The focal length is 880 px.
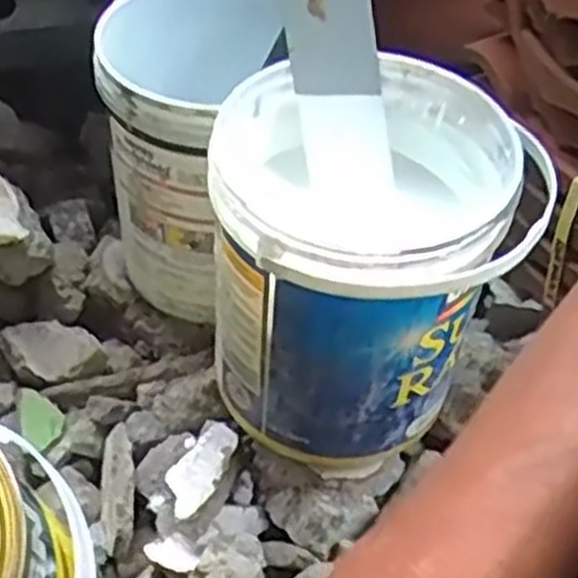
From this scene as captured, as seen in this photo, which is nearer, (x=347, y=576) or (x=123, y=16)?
(x=347, y=576)

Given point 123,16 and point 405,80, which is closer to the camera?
point 405,80

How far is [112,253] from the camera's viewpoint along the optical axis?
755 mm

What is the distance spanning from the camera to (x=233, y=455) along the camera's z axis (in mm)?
615

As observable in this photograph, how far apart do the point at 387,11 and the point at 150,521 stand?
66.8cm

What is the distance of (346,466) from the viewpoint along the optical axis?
23.09 inches

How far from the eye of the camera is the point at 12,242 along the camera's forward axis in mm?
689

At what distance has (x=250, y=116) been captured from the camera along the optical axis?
0.541 m

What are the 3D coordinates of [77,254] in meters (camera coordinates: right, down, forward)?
(-0.180, -0.029, 0.750)

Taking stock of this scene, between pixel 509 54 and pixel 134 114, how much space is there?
0.905 ft

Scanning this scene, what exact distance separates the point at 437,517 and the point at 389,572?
2.0 cm

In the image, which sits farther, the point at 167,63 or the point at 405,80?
the point at 167,63

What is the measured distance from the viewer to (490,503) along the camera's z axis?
0.229 m

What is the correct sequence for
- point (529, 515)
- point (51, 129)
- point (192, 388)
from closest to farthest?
point (529, 515)
point (192, 388)
point (51, 129)

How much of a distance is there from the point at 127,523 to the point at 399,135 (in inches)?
12.28

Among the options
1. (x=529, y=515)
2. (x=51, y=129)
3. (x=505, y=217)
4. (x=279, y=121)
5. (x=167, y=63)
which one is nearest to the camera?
(x=529, y=515)

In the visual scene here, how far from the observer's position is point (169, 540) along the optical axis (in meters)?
0.583

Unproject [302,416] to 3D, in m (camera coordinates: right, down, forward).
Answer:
(0.008, 0.079, 0.545)

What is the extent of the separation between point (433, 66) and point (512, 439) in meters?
0.343

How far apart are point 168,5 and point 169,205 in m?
0.173

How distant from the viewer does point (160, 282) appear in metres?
0.684

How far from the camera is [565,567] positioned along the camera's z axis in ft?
0.729

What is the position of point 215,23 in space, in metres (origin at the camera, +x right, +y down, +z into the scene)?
(-0.056, -0.204, 0.689)
